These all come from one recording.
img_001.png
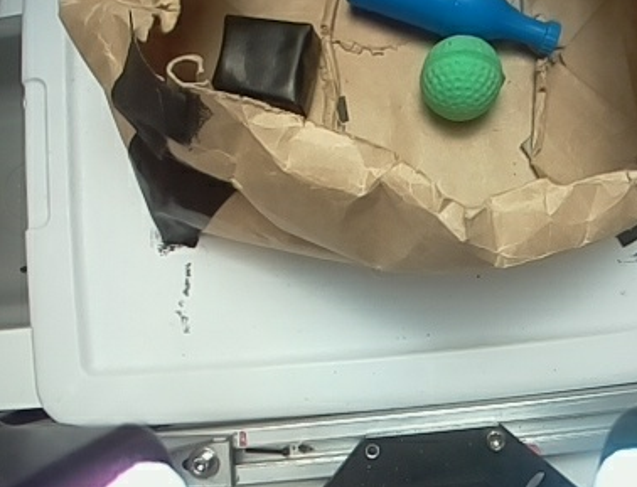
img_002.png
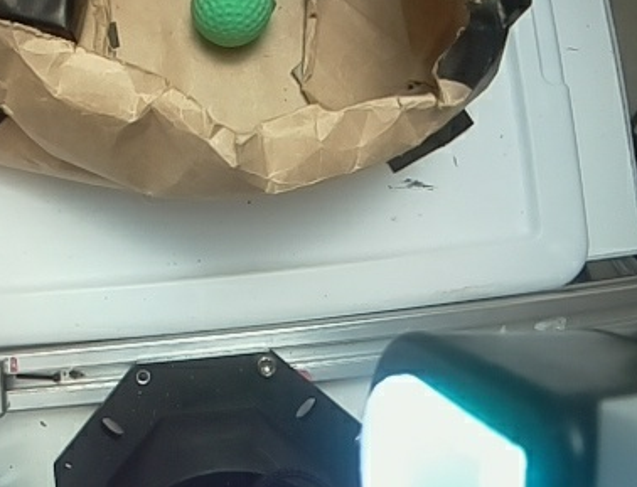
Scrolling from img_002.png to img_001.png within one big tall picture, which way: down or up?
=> up
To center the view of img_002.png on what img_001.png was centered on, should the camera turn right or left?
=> left
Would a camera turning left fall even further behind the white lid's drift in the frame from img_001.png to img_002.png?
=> no
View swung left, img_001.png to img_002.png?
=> no
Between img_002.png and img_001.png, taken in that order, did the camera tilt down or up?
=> up
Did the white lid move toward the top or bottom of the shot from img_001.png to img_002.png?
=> top
